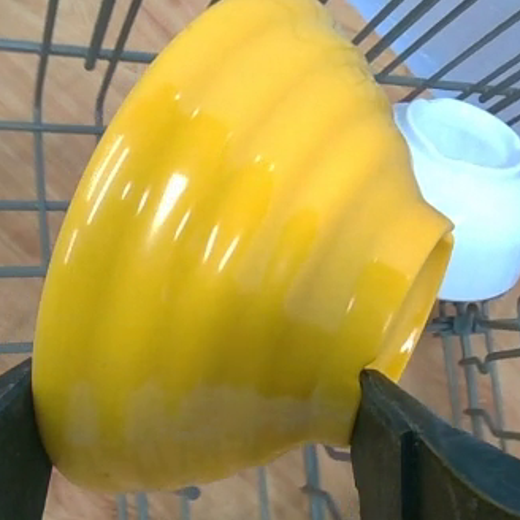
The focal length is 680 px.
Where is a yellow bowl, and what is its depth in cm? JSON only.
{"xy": [252, 249], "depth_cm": 11.7}
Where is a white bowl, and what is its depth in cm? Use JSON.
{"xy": [476, 175], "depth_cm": 29.1}
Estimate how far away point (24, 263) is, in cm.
33.9
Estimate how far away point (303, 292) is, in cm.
12.5
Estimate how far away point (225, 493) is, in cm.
35.2
